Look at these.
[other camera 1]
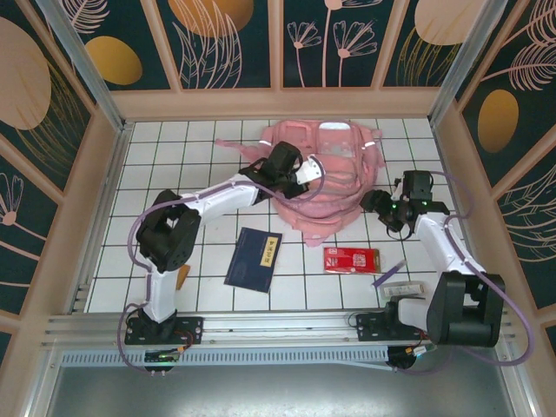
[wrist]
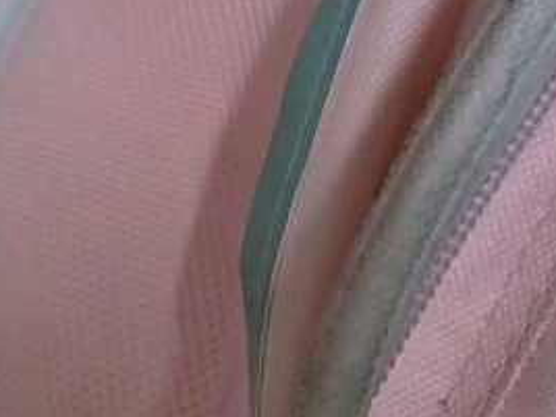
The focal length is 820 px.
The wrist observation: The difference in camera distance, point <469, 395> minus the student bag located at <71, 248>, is -4.8 cm.
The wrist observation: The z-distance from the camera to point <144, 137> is 16.2 cm.
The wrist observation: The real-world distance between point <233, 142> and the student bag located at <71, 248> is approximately 3.8 cm.
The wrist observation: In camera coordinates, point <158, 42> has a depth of 17.0 cm.
